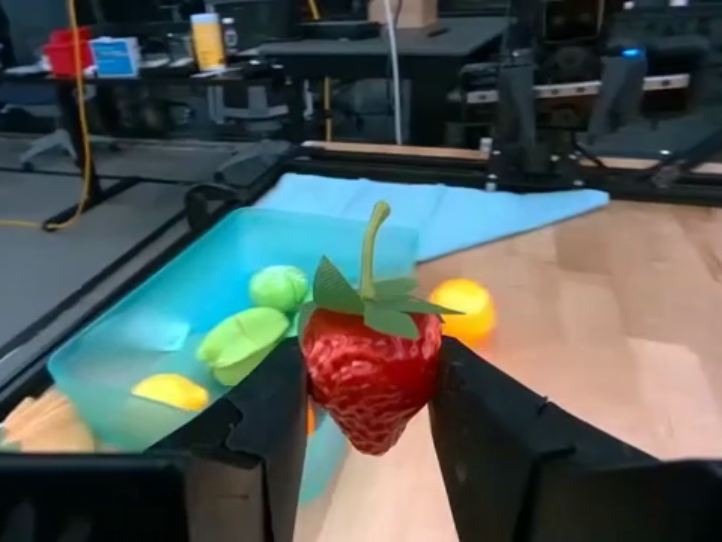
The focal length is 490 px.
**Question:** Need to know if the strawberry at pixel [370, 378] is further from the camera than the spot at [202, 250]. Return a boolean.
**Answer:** False

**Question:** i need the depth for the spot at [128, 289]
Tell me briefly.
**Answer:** 44.7 cm or so.

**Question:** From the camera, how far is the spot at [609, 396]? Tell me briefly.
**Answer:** 36.2 cm or so.

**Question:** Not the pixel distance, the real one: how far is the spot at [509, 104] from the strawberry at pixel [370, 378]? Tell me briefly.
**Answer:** About 41.0 cm apart.

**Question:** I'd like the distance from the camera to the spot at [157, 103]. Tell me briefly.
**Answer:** 363.0 cm from the camera.

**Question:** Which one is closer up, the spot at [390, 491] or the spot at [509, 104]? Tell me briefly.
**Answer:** the spot at [390, 491]

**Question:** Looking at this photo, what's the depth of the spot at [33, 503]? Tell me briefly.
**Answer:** 3.3 cm or so.

